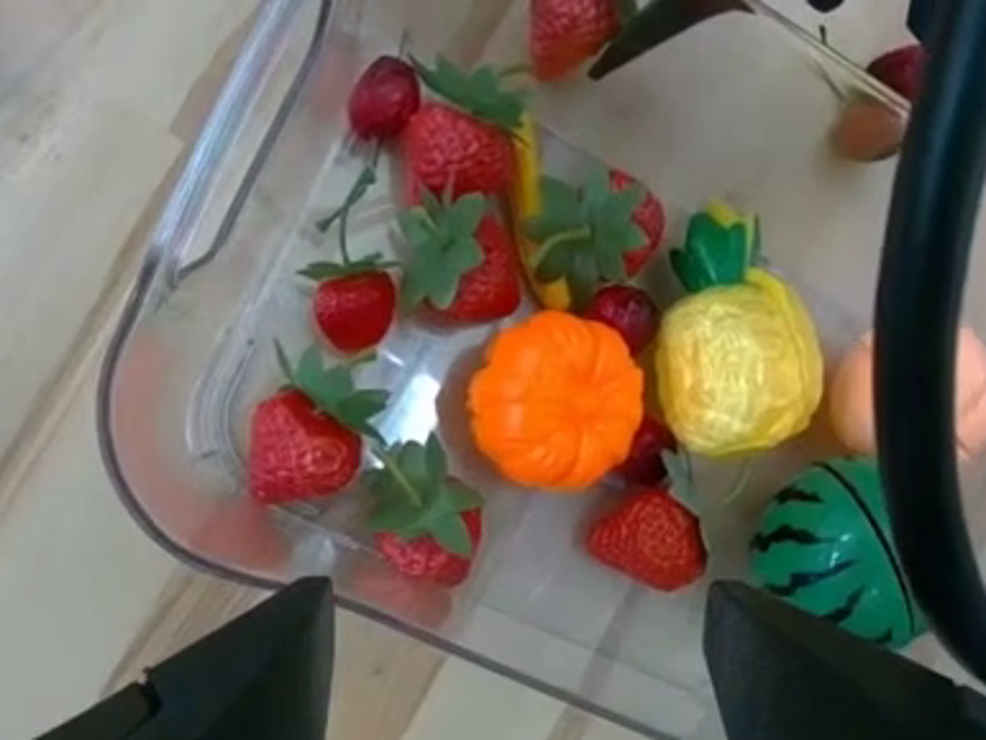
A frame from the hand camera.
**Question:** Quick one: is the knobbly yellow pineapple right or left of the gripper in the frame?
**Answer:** right

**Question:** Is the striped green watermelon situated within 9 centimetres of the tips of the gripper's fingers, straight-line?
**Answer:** No.

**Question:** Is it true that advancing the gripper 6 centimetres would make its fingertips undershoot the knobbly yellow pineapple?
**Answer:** Yes.

